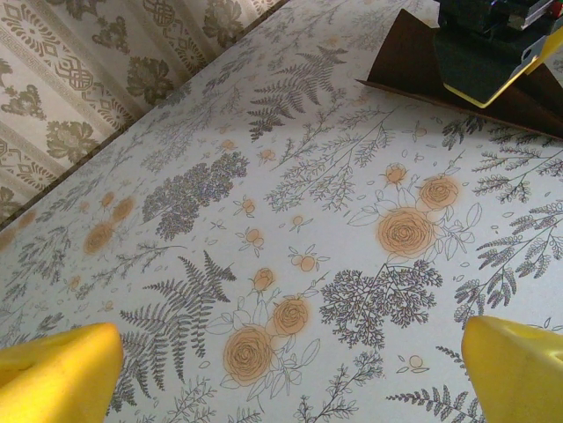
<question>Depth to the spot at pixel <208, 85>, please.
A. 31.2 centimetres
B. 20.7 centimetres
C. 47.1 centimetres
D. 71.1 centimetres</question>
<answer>C</answer>
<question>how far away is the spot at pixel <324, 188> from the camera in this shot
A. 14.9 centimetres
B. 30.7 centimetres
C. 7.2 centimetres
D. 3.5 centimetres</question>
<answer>B</answer>
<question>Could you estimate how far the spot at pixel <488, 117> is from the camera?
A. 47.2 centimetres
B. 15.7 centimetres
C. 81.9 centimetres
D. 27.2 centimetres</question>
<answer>D</answer>
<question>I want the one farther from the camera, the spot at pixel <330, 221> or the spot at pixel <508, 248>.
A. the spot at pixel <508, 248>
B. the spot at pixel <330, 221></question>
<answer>B</answer>
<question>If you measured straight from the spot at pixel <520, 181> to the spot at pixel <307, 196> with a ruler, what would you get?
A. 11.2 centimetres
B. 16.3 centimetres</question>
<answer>B</answer>
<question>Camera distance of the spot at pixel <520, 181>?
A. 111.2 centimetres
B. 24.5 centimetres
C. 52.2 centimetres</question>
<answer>B</answer>
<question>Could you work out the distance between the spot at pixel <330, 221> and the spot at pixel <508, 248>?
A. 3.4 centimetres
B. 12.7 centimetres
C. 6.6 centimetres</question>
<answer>B</answer>
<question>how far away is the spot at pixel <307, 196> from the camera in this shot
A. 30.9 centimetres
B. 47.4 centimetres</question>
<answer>A</answer>
